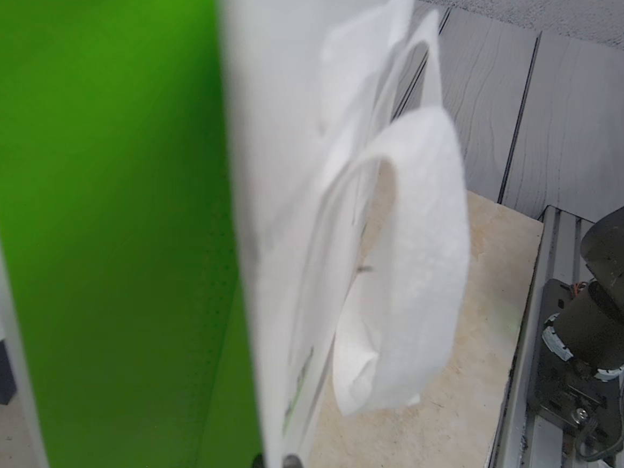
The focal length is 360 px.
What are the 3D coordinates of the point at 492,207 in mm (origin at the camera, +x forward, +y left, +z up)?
(612, -276, 36)

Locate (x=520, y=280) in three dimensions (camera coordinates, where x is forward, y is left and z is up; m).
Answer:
(0.487, -0.255, -0.056)

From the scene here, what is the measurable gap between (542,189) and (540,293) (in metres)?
0.237

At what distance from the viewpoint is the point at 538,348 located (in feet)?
1.288

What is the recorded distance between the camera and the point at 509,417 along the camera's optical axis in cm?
33.1

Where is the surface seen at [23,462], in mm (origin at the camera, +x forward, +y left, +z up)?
(195, 182, -135)

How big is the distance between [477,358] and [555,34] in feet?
1.454

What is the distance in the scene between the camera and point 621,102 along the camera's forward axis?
55.4 cm

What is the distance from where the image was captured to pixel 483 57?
0.608 metres

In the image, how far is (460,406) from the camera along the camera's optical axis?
0.326 meters

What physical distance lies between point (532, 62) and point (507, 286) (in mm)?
320

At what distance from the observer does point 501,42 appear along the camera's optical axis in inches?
23.23

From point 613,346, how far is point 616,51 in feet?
1.255

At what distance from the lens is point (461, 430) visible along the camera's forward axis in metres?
0.310

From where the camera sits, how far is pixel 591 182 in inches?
23.83

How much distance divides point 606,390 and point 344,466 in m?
0.267

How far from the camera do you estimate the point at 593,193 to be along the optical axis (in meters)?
0.609

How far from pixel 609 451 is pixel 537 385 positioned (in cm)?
6.2
